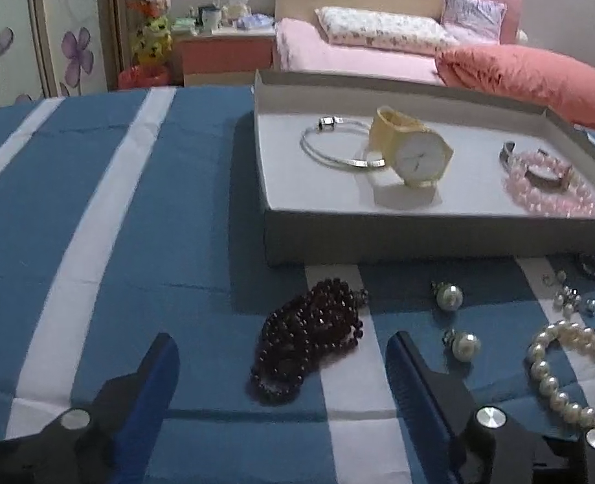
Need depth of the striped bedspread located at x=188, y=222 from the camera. Depth: 21.5 centimeters.
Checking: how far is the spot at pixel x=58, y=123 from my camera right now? The camera is 30.7 centimeters from the spot at pixel x=58, y=123.
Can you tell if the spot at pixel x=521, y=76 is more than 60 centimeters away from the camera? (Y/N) Y
